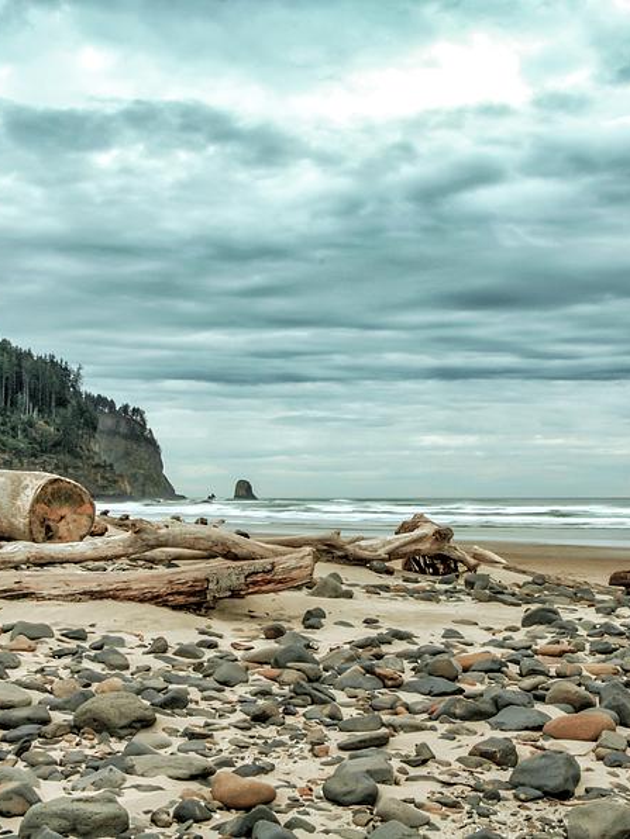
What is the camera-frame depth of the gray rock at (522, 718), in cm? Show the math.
Edges: (488, 719), (549, 719)
True span across the view: about 29.7 cm
Span in pixels = 549 - 488 = 61 px
Focal length: about 880 px
Distance = focal length * true span / span in pixels = 880 * 29.7 / 61 = 428.5 cm
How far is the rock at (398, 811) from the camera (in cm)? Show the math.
Edges: (374, 807), (430, 820)
True span across the view: about 20.9 cm
Span in pixels = sqrt((430 - 374)^2 + (820 - 807)^2) = 57 px
Distance = focal length * true span / span in pixels = 880 * 20.9 / 57 = 322.7 cm
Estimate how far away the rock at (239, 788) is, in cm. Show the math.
Edges: (210, 782), (275, 800)
True span across the view: about 25.2 cm
Span in pixels = sqrt((275 - 210)^2 + (800 - 782)^2) = 67 px
Distance = focal length * true span / span in pixels = 880 * 25.2 / 67 = 331.0 cm
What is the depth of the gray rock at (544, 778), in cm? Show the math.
Edges: (510, 776), (580, 776)
True span across the view: about 28.3 cm
Span in pixels = 580 - 510 = 70 px
Distance = focal length * true span / span in pixels = 880 * 28.3 / 70 = 355.8 cm
